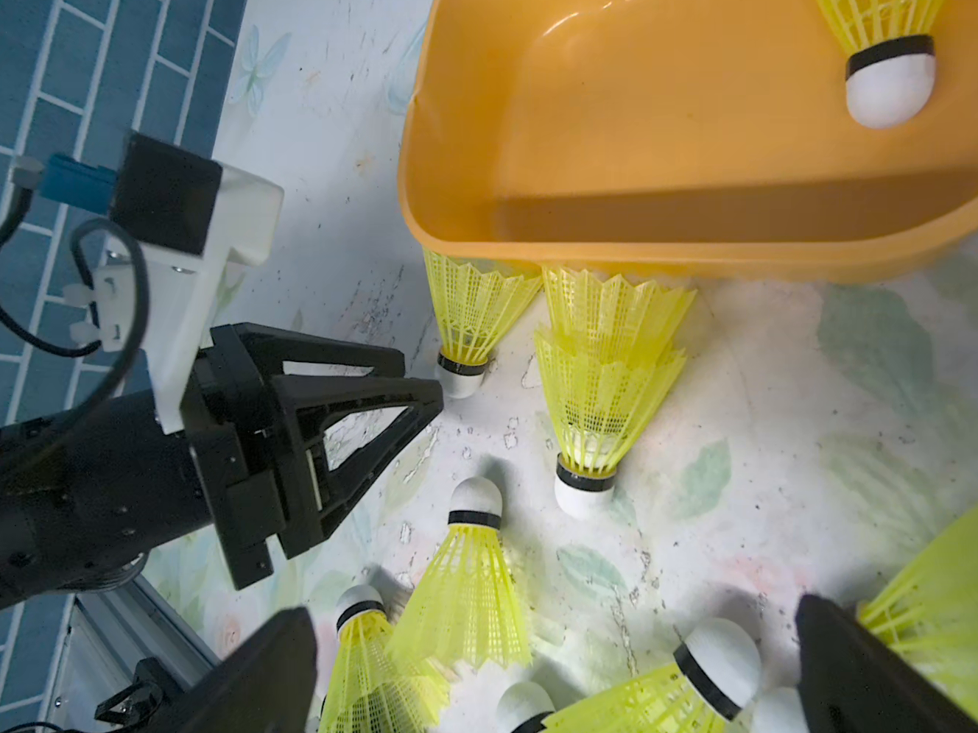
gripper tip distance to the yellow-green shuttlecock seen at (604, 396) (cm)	10
